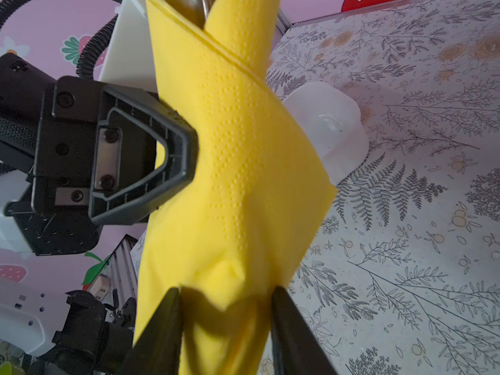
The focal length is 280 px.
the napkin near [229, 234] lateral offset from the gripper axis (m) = 0.002 right
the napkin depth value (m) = 0.082
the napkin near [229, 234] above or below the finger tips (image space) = above
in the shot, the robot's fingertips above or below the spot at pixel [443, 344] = above
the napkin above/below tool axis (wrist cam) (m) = 0.029 up
